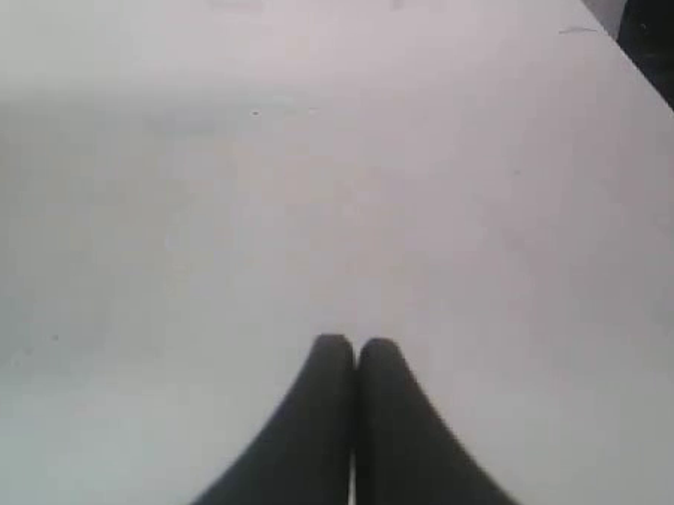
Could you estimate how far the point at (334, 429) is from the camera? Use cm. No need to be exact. 9cm
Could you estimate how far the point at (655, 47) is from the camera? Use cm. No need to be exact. 207cm
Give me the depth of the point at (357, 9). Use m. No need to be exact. 0.60m
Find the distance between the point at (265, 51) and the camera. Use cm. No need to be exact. 54cm
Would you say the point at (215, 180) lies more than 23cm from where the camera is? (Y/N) Y
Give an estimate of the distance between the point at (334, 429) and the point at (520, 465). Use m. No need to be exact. 0.22m
